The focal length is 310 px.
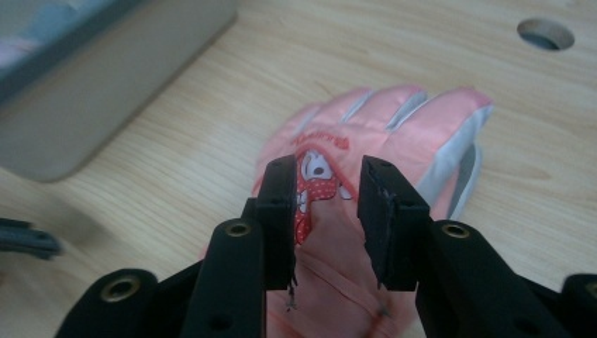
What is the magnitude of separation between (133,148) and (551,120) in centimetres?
33.3

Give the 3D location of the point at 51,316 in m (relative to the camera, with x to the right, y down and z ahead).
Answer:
(-0.147, 0.088, 0.182)

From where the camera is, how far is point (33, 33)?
0.269m

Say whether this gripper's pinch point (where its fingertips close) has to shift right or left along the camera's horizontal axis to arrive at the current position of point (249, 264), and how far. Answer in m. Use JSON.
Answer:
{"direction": "left", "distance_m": 0.018}

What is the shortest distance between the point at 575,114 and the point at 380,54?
0.164m

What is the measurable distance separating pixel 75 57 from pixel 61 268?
0.439 ft

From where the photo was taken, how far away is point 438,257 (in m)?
0.063

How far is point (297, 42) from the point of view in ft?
0.979

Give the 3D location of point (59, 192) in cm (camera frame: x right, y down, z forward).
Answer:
(-17.5, 1.7, 22.3)

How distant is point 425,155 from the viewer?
0.117 m

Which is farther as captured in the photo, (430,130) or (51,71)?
(51,71)

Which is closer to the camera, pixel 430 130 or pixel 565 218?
pixel 430 130

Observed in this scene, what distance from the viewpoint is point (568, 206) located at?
206 mm

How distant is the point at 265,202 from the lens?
0.075 m

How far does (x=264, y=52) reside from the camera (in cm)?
29.3

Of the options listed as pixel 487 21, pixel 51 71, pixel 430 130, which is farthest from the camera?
pixel 487 21

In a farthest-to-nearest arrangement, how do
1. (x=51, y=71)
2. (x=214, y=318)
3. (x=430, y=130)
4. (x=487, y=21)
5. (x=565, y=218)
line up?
1. (x=487, y=21)
2. (x=565, y=218)
3. (x=51, y=71)
4. (x=430, y=130)
5. (x=214, y=318)

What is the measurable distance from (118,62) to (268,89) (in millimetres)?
114

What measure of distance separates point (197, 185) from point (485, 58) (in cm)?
27.7

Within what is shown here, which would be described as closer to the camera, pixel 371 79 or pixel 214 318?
pixel 214 318

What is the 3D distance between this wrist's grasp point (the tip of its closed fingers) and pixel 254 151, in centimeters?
13.3

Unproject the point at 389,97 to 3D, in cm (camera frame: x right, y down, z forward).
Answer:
(4.6, -3.6, 15.5)

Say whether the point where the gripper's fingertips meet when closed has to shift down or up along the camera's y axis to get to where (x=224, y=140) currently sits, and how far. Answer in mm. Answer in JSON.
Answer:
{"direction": "up", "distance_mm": 29}

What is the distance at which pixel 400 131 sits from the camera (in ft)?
0.421

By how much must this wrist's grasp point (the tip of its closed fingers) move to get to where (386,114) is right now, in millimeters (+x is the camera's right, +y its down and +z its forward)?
(33, -32, 31)

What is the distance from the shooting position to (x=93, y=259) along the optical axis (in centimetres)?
19.8

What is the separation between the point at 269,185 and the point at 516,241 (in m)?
0.190
